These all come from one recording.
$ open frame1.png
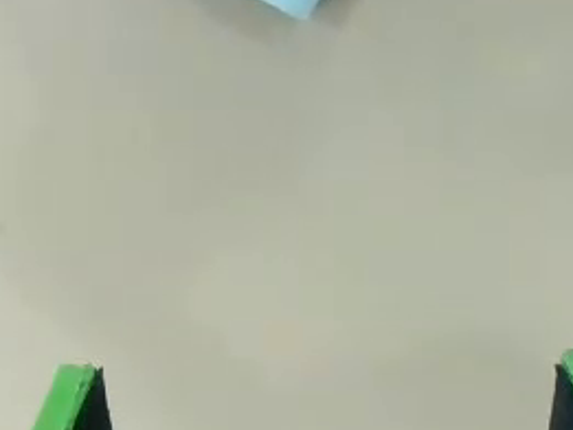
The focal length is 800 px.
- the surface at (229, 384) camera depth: 47.3 centimetres
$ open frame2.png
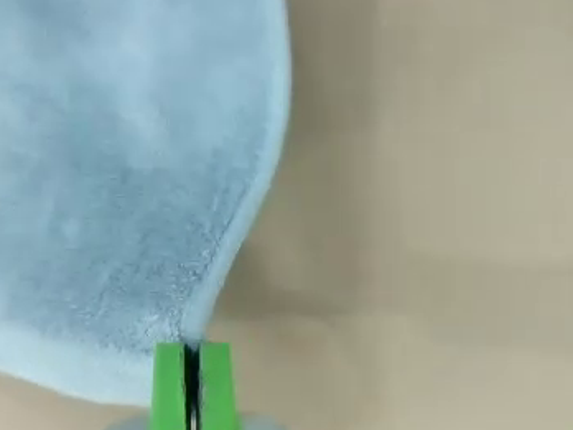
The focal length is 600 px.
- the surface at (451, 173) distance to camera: 23.0 centimetres
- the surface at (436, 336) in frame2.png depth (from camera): 24.4 centimetres
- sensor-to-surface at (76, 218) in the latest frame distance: 21.3 centimetres
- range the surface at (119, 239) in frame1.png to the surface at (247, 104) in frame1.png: 11.2 centimetres
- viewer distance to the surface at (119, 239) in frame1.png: 46.1 centimetres
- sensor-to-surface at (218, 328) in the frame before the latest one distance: 46.4 centimetres
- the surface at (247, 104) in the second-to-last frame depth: 42.6 centimetres
